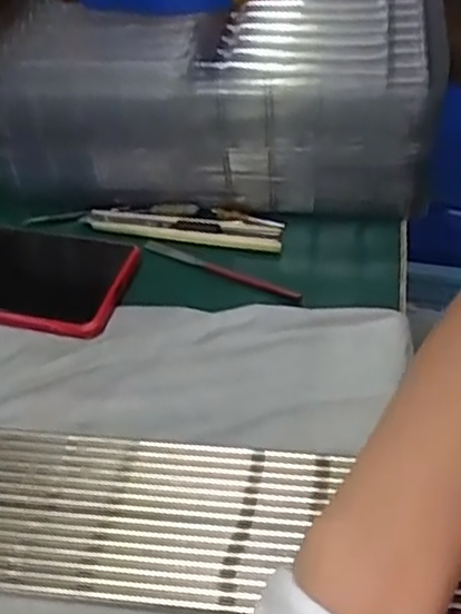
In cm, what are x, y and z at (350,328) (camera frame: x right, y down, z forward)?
(6.5, 1.2, 42.5)

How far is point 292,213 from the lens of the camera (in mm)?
506

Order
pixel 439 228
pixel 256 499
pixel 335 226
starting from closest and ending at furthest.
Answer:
pixel 256 499, pixel 335 226, pixel 439 228

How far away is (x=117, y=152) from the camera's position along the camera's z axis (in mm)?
487

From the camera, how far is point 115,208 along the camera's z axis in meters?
0.516

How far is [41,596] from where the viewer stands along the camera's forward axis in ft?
1.053

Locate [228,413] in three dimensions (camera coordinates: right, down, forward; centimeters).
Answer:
(-0.1, 5.3, 38.7)

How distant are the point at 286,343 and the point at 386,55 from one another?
0.601ft

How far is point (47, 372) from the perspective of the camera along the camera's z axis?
0.403m

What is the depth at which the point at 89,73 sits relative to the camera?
0.464 m

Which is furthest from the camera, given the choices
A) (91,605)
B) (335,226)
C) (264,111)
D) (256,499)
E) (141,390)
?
(335,226)

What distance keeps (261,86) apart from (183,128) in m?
0.052

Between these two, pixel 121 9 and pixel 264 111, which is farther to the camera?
pixel 121 9

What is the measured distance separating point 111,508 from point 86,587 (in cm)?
3.9

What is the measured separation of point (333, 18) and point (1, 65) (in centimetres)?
20.7

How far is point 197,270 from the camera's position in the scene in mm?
478

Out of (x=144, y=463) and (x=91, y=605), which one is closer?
(x=91, y=605)

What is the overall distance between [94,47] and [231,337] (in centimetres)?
19.8

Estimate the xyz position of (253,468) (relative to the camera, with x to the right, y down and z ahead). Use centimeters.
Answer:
(1.1, 7.5, 36.0)

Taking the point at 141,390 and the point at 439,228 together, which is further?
the point at 439,228

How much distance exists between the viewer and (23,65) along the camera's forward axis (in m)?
0.473

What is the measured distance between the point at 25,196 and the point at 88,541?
26.2 centimetres

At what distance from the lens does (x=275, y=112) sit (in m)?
0.455
